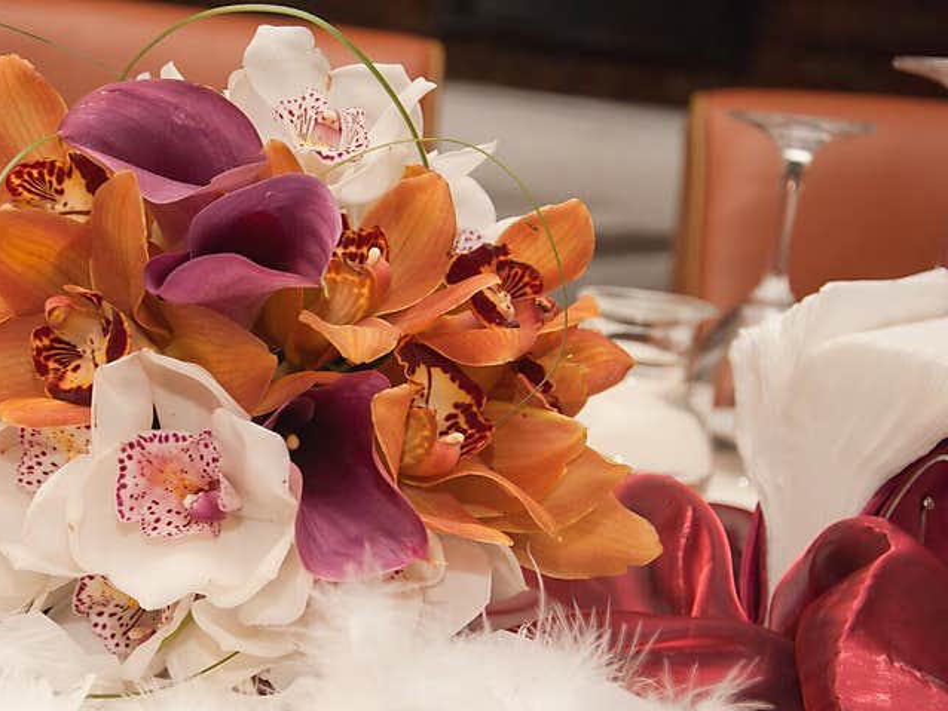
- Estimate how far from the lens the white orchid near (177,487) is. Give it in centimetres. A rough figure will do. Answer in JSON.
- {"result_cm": 73}
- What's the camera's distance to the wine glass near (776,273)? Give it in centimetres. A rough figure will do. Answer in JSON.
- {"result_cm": 143}
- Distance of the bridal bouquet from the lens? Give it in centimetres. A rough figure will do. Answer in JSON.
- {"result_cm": 73}
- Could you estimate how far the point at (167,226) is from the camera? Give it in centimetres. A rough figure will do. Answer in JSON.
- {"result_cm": 76}
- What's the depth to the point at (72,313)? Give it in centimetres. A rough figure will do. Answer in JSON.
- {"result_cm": 74}
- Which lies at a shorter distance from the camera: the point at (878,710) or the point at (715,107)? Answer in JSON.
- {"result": "point at (878,710)"}
